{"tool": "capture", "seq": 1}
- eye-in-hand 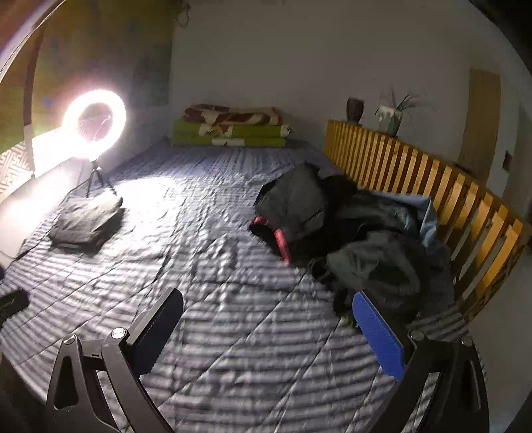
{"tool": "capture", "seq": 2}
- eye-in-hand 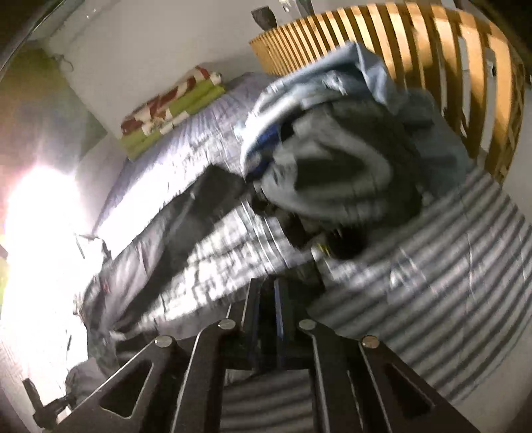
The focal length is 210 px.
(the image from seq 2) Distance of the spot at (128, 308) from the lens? 34.6 cm.
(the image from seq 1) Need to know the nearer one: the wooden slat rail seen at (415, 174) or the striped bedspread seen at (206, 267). The striped bedspread.
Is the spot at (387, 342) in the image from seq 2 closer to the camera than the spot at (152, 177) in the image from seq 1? Yes.
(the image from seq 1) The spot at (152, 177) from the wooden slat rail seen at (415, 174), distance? 103.2 cm.
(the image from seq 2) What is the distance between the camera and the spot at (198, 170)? 52.3 cm.
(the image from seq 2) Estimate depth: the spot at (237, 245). 31.2 cm.
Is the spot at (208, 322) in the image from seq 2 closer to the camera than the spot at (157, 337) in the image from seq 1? No.
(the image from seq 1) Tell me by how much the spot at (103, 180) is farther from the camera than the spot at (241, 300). 34.4 cm.
